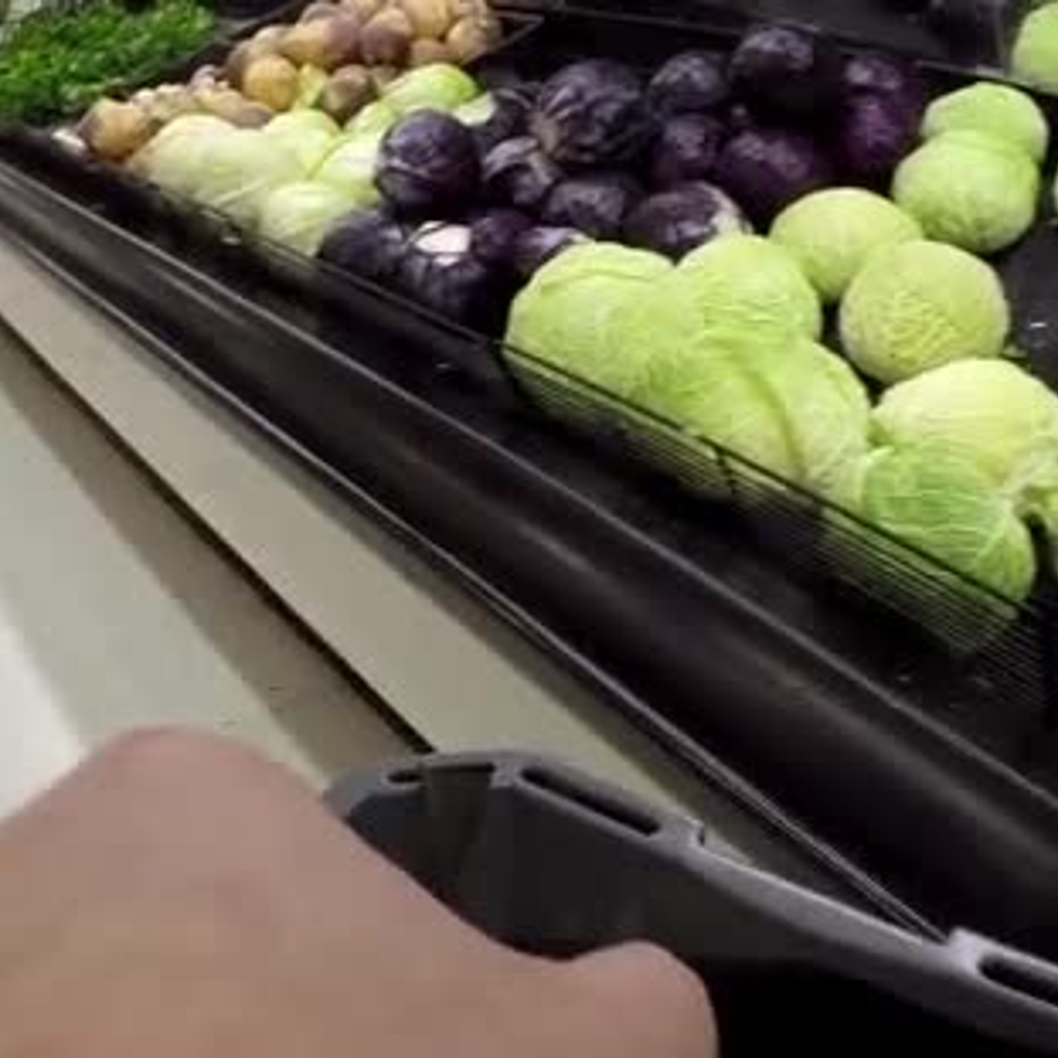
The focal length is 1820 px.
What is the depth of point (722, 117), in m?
2.156
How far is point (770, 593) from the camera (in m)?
1.441
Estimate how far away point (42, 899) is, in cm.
100.9
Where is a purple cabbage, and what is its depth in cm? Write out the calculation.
Position in the image: (593, 117)
Edge pixels: (532, 117), (654, 117)
Apparent size = 654 − 532 = 122 px
Physical size ≈ 14.4 cm
Depth = focal length × physical size ÷ apparent size = 1820 × 14.4 ÷ 122 = 214.8 cm
